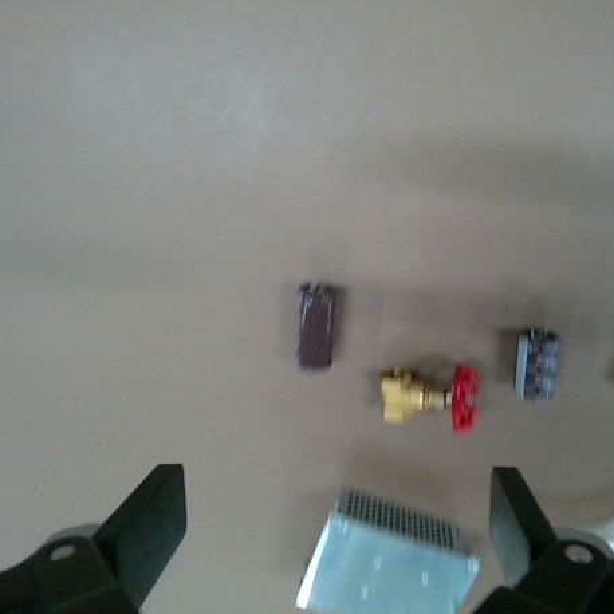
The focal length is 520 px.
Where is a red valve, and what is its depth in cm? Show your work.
Position in the image: (465, 373)
Endpoints: (462, 431), (465, 365)
Apparent span = sqrt((465 - 462)**2 + (431 - 365)**2) = 66 px
Physical span ~ 4.8 cm
Depth = focal length * physical span / apparent span = 520 * 4.8 / 66 = 37.8 cm
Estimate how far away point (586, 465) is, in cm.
43.0
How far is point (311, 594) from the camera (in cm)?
43.4
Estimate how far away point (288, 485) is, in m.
0.449
